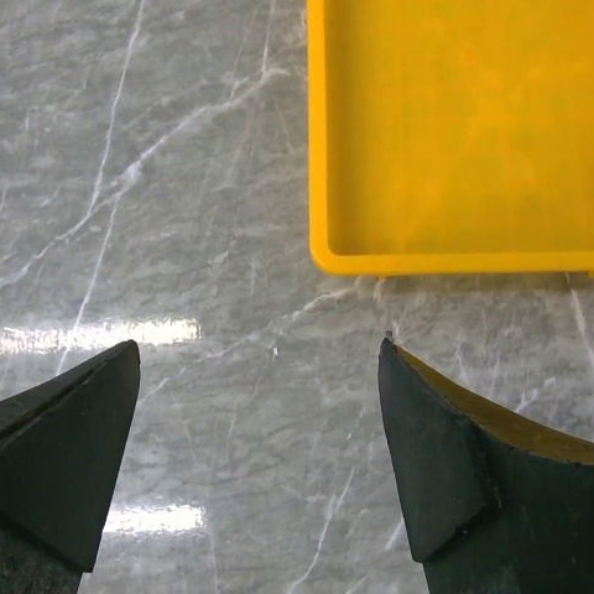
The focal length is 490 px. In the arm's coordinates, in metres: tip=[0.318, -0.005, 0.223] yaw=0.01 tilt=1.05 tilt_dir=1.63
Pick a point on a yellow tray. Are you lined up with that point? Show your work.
Yellow tray: at (484, 133)
Where the gripper would land if lowered vertically: (296, 369)
Offset right in the picture ≈ 0.147 m
Offset up in the picture ≈ 0.182 m
Picture right, in the arm's axes = (cos(yaw), sin(yaw)) = (cos(0.01), sin(0.01)) = (1.000, 0.010)
Picture up, in the arm's axes = (-sin(yaw), cos(yaw)) = (-0.010, 1.000)
Move = offset right · picture right + offset up · picture up = 0.147 · (1.000, 0.010) + 0.182 · (-0.010, 1.000) = (0.145, 0.183) m
Target = tip + move = (0.318, -0.005) + (0.145, 0.183) = (0.463, 0.178) m
Length of the move = √(0.145² + 0.183²) = 0.233 m
Lined up (within 0.02 m)? 0.233 ≥ 0.02, so no
